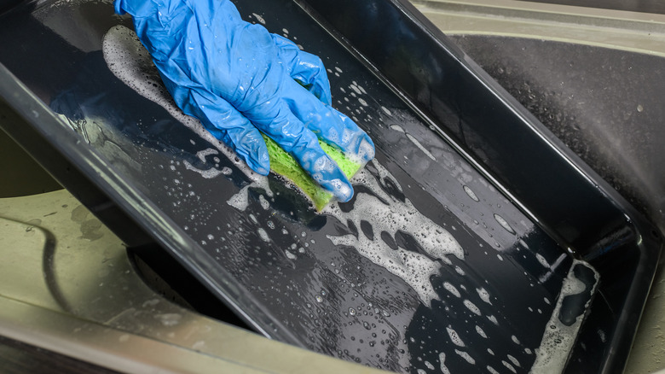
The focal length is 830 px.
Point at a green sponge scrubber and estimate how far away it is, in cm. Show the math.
Pixel: (302, 176)
Edges: (270, 160), (349, 178)
Apparent size = √((349 - 270)² + (178 - 160)²) = 81 px
Actual size ≈ 7.0 cm
Distance = focal length · actual size / apparent size = 830 · 7.0 / 81 = 71.7 cm
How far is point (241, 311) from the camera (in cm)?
55.5
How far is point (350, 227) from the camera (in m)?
0.721
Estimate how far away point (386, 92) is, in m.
0.842
